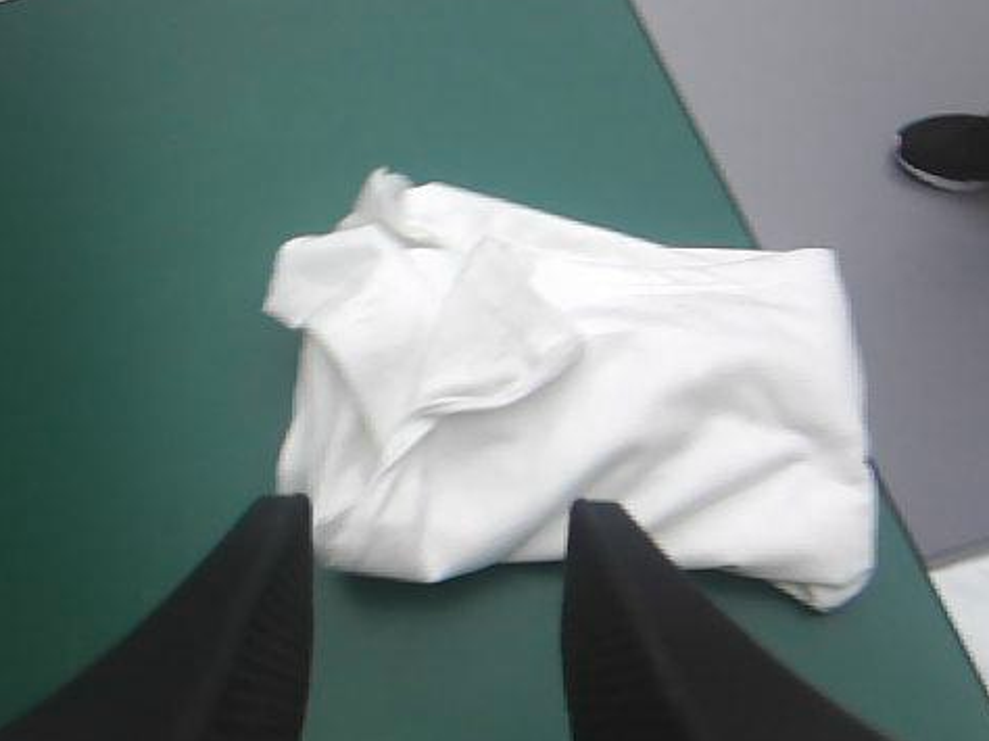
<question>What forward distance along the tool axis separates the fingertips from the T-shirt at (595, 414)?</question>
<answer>12.2 in from the fingertips.</answer>
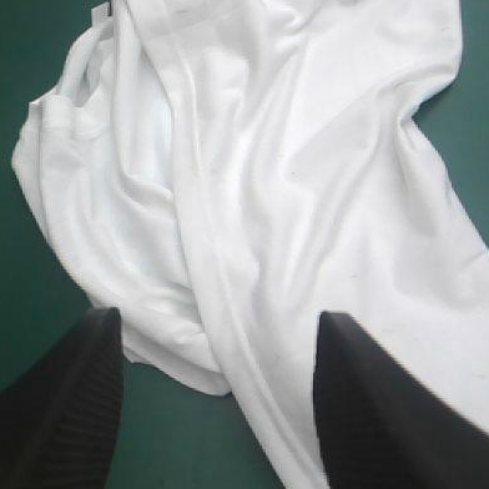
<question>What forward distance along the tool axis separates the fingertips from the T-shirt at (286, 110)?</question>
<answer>12.0 in from the fingertips.</answer>
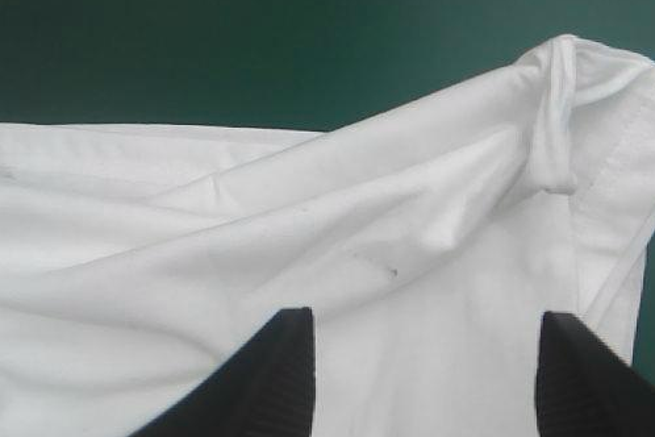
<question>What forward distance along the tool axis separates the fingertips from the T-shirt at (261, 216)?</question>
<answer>5.4 in from the fingertips.</answer>
